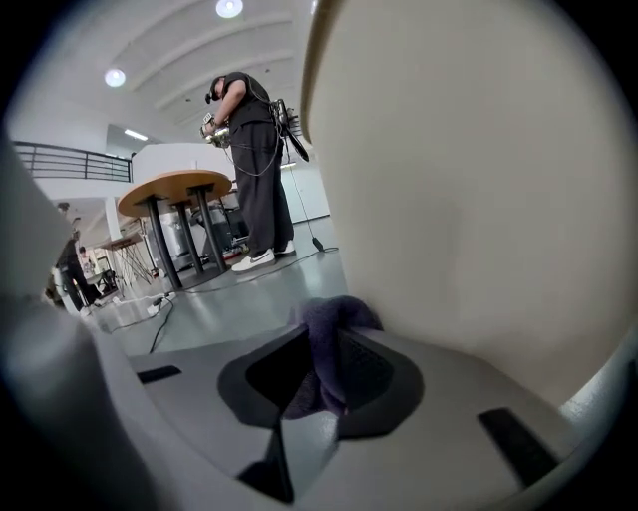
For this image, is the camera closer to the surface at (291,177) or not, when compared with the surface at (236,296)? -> no
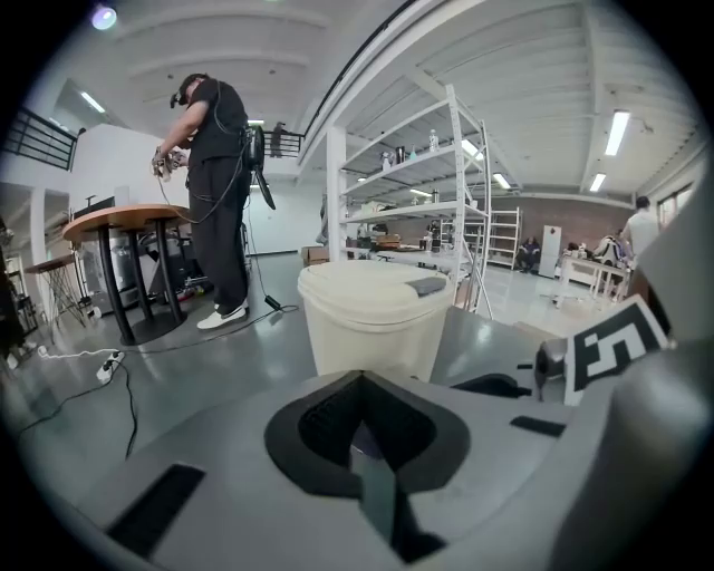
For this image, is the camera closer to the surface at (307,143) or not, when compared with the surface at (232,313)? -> no
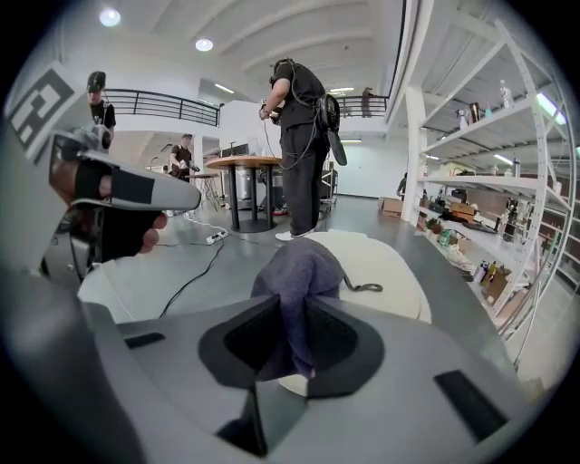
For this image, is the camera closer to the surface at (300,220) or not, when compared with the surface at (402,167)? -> yes
